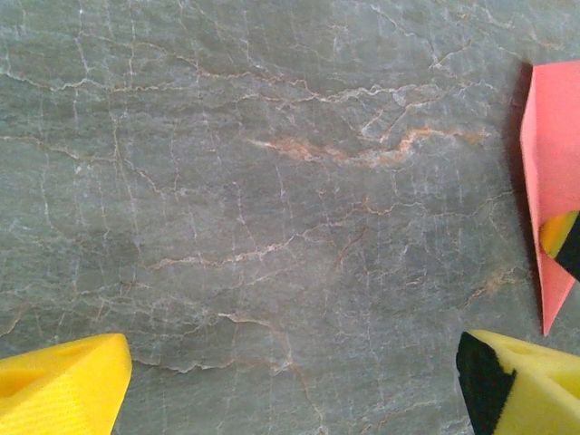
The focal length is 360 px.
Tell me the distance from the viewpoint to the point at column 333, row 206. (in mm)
The point at column 333, row 206 sits about 182 millimetres away.
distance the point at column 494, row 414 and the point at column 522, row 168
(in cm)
approx 24.4 centimetres
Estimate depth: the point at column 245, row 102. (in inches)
Its depth is about 6.5 inches.
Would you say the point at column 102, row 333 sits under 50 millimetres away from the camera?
no
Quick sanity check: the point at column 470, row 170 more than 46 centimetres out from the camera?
no
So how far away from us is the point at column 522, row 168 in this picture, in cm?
About 26.5 centimetres.
